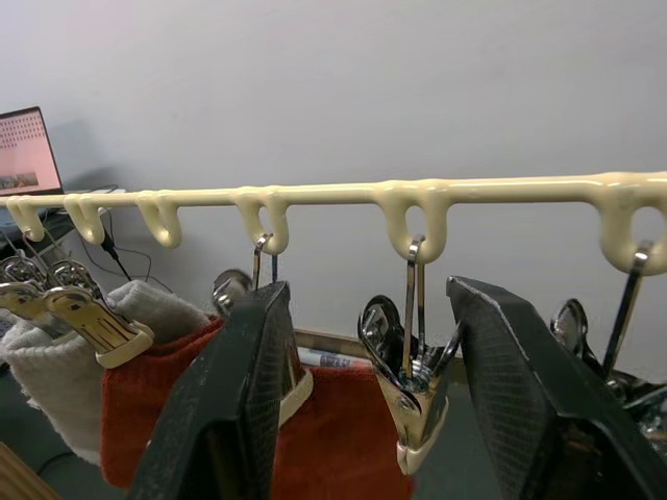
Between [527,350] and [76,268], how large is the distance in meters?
0.156

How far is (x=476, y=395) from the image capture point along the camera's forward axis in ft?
0.279

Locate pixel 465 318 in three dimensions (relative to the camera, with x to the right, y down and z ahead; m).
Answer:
(0.031, 0.016, 0.095)

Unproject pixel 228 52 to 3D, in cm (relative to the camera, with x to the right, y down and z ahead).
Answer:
(-20.9, -38.9, 80.3)

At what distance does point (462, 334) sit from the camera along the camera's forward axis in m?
0.098

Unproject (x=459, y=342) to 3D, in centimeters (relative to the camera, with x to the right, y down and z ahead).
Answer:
(3.1, 2.4, 10.2)

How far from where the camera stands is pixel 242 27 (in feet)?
2.538

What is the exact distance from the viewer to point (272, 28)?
2.501 ft

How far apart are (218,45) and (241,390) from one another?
2.878 feet

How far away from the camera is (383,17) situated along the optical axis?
70.0 cm

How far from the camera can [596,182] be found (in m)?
0.092

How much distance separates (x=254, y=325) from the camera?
3.00 inches

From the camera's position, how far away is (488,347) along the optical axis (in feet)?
0.264

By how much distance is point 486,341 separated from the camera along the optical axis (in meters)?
0.082

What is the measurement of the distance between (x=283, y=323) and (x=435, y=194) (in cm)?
5.0
